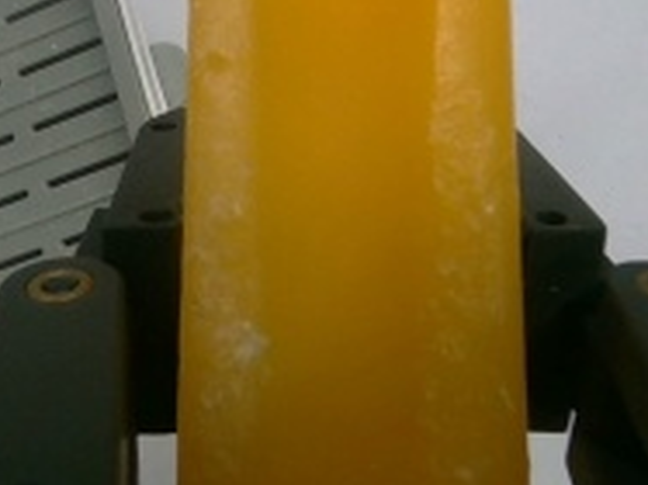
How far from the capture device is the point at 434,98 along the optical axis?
0.076m

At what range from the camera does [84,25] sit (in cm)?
19.3

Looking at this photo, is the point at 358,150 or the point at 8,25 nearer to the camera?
the point at 358,150

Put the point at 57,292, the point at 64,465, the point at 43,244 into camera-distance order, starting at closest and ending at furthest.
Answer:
the point at 64,465 → the point at 57,292 → the point at 43,244

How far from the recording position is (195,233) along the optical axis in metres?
0.075

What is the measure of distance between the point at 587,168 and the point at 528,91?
0.031 m

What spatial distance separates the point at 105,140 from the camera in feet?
0.626

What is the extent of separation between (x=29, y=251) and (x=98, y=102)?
43 millimetres

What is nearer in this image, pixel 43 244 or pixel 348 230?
pixel 348 230

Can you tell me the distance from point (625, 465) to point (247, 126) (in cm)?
5.0

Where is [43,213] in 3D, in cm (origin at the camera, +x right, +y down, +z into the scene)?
(-7.4, -0.8, 19.3)

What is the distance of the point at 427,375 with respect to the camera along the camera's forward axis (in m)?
0.074

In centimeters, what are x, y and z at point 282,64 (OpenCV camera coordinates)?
(-0.4, -1.8, 7.5)

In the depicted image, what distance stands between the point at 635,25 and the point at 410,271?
22.3 cm

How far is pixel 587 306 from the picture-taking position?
85 mm

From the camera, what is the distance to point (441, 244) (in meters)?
0.075

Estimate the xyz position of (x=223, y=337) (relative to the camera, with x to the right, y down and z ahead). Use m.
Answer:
(-0.010, 0.009, 0.074)

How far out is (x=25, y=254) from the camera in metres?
0.194

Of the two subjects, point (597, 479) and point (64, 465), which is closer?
point (64, 465)

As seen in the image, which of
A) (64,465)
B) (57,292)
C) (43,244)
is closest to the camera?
(64,465)

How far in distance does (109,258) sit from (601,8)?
228 millimetres

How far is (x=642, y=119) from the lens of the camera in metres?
0.256

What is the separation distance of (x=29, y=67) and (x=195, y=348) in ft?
0.496
